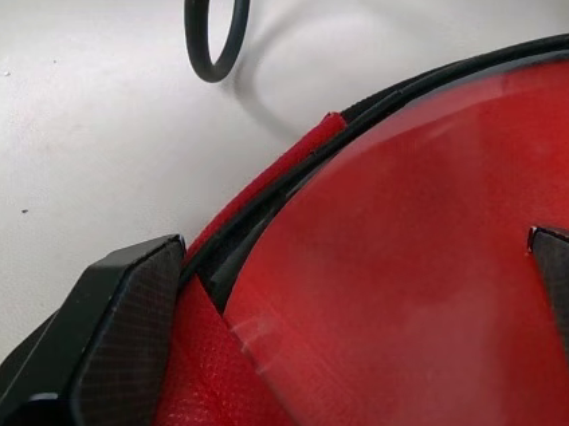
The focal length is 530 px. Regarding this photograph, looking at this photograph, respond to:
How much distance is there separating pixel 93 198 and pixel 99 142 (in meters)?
0.02

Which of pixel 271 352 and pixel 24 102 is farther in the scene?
pixel 24 102

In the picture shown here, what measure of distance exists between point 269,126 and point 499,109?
62 mm

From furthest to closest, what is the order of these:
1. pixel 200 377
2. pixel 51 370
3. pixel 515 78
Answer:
1. pixel 515 78
2. pixel 200 377
3. pixel 51 370

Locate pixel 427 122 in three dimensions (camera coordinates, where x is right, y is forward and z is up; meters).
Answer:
(0.033, 0.121, 0.021)

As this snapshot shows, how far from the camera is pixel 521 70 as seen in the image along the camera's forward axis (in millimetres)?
132

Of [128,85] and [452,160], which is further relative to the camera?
[128,85]

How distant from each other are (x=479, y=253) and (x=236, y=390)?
5.4cm

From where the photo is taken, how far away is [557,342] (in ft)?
0.30

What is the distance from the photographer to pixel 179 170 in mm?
142

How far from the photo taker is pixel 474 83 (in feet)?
0.42

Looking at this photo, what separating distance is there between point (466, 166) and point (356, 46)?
0.07m

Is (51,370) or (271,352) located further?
(271,352)

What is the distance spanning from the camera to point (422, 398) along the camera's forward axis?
8.9cm

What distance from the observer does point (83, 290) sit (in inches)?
2.90

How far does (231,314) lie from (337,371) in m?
0.02

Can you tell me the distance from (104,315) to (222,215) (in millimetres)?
41

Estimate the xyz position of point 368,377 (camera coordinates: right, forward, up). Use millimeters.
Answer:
(14, 91, -28)

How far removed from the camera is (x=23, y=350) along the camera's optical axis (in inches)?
2.57

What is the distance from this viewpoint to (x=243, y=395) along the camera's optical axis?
0.08 meters

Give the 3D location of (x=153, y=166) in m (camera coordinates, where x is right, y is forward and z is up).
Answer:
(-0.035, 0.142, 0.012)

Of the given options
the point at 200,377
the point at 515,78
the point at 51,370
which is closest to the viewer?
the point at 51,370

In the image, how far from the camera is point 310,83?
0.16 meters
